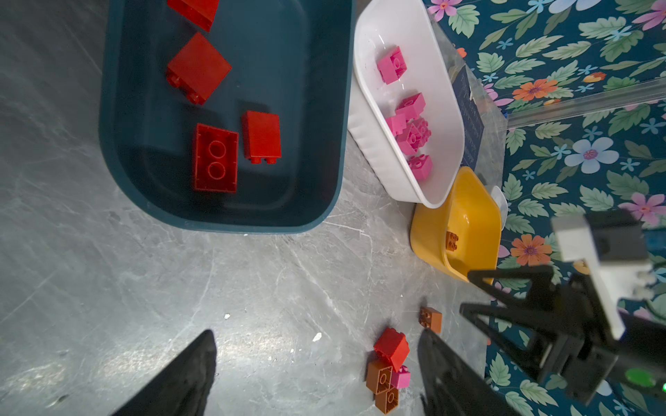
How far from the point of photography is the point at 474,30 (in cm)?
47.3

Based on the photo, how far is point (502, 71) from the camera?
559mm

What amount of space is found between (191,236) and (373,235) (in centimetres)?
23.4

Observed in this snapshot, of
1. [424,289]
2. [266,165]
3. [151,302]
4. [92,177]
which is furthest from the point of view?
[424,289]

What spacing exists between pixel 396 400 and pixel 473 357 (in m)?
0.357

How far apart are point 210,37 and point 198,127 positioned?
83 millimetres

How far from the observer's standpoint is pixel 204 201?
200mm

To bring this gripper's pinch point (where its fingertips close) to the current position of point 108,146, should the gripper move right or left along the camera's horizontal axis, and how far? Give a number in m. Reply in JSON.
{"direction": "left", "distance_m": 0.108}

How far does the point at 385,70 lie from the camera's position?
1.071 ft

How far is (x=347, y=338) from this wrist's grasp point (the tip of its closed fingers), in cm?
24.7

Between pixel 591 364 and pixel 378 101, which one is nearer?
pixel 591 364

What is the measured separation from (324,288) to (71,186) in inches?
9.43

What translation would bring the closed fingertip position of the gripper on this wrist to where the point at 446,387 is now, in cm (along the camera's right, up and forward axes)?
(3.9, -0.2, -2.2)

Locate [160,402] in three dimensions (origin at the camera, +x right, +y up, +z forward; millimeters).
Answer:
(-45, -50, 64)

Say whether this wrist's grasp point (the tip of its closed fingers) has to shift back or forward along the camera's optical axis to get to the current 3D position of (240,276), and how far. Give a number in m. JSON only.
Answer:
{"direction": "forward", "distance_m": 0.129}

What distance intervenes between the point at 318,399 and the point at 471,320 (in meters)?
0.201

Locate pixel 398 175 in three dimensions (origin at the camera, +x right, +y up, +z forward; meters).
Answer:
(0.096, 0.039, 0.298)

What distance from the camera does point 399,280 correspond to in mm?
382

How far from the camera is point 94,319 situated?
0.163 meters

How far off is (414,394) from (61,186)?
1.764ft

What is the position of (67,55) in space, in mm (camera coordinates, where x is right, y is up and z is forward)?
(-168, 95, 152)

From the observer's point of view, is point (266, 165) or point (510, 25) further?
point (510, 25)

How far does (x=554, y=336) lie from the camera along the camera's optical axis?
7.65 inches

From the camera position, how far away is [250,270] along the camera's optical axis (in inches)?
9.06

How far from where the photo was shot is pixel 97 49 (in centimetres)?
16.1

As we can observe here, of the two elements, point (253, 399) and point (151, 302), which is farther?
point (253, 399)

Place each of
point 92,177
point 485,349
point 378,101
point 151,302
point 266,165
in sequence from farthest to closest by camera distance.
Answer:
point 485,349 > point 378,101 > point 266,165 > point 151,302 > point 92,177
